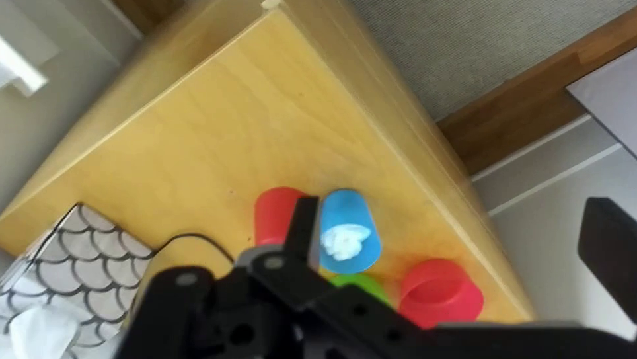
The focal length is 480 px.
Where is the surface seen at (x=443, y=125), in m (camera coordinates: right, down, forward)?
(0.369, -0.161, 1.407)

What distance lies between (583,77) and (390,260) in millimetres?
1017

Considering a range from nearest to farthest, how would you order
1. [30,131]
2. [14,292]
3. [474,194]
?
[14,292]
[30,131]
[474,194]

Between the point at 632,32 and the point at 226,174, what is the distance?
1.242 metres

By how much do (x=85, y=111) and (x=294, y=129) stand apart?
22.82 inches

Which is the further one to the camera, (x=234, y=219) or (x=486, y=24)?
(x=486, y=24)

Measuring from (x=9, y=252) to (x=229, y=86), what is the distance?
1.293ft

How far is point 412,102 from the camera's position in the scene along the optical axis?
1.152 meters

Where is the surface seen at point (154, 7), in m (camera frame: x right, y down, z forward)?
(-0.410, -0.433, 1.241)

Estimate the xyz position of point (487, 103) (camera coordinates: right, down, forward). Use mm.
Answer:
(491, -221, 1370)

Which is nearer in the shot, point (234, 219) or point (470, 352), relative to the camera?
point (470, 352)

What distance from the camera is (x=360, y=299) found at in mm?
94

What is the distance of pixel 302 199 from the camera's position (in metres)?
0.152

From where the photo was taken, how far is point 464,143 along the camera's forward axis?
1.440 m

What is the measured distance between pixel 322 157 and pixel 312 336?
488 millimetres

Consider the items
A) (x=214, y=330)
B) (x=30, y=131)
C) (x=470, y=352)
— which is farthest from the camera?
(x=30, y=131)

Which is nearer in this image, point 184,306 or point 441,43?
point 184,306

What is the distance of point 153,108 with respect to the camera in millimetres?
547

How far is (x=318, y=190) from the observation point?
607mm

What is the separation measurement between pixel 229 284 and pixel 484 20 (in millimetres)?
1306

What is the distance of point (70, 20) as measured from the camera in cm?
105.1

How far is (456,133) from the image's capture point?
1.420 metres

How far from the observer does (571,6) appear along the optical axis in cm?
123.3
